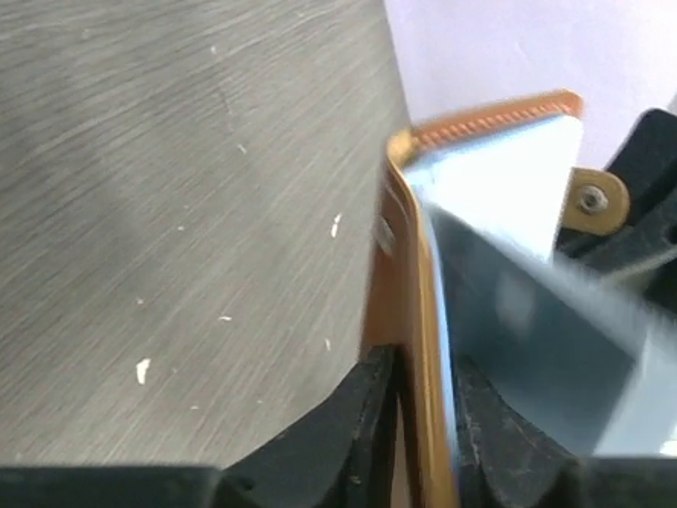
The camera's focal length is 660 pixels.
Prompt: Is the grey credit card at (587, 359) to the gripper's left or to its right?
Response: Right, that's it.

